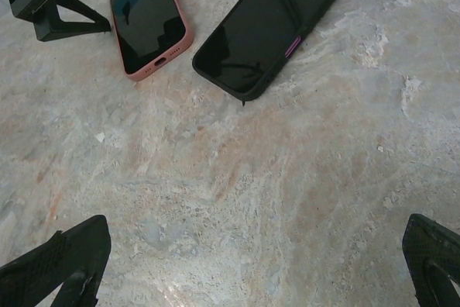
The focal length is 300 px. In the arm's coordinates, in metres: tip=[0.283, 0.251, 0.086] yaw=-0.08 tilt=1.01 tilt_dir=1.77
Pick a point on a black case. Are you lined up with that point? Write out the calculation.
Black case: pixel (279, 12)
Going straight down, the gripper lands at: (315, 253)
Error right in the picture ~ -0.008 m
Error up in the picture ~ 0.168 m
Picture right, in the arm's axes = (cos(yaw), sin(yaw)) = (cos(-0.08), sin(-0.08)) = (0.997, -0.080)
Picture up, in the arm's axes = (-sin(yaw), cos(yaw)) = (0.080, 0.997)
Move = error right * picture right + error up * picture up = -0.008 * (0.997, -0.080) + 0.168 * (0.080, 0.997) = (0.005, 0.168) m
New position = tip + move = (0.283, 0.251) + (0.005, 0.168) = (0.288, 0.419) m
Distance to move = sqrt(0.005**2 + 0.168**2) = 0.168 m
Lined up (within 0.02 m)? 0.168 >= 0.02, so no
